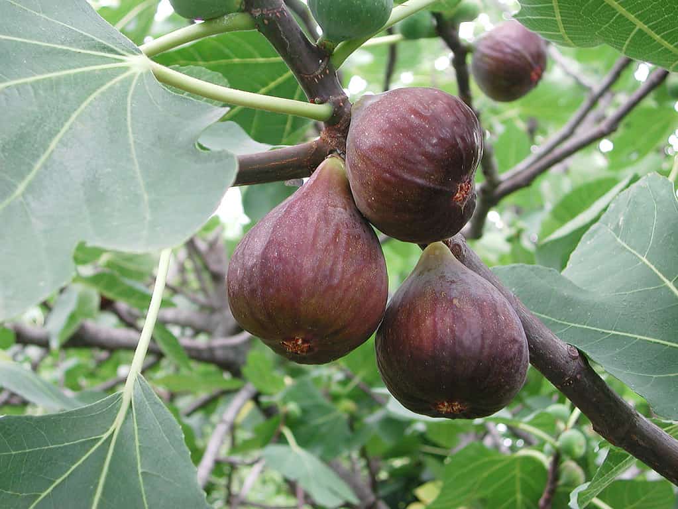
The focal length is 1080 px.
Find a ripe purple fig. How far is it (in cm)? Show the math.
Pixel: (310, 272)
Opposite edges: (293, 360), (332, 158)
Apparent span = sqrt((332 - 293)**2 + (360 - 158)**2) = 206 px
Physical span ~ 6.2 cm
Depth = focal length * physical span / apparent span = 1080 * 6.2 / 206 = 32.5 cm
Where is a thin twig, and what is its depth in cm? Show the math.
Pixel: (581, 138)
Opposite edges: (496, 199), (668, 75)
Apparent span = sqrt((668 - 496)**2 + (199 - 75)**2) = 212 px
Physical span ~ 11.7 cm
Depth = focal length * physical span / apparent span = 1080 * 11.7 / 212 = 59.6 cm
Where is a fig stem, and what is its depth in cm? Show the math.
Pixel: (240, 95)
Opposite edges: (150, 68), (331, 116)
Apparent span = sqrt((331 - 150)**2 + (116 - 68)**2) = 187 px
Physical span ~ 5.7 cm
Depth = focal length * physical span / apparent span = 1080 * 5.7 / 187 = 32.9 cm
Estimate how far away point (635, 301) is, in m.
0.37
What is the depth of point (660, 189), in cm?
37.8
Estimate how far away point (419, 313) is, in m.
0.34
